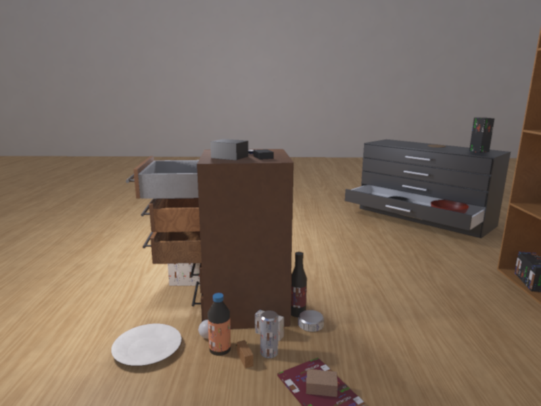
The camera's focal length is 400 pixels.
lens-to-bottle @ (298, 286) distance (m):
1.35
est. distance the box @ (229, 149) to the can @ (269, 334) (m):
0.56
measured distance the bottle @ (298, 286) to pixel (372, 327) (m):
0.28
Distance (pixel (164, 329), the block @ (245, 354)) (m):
0.32
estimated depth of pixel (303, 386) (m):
1.05
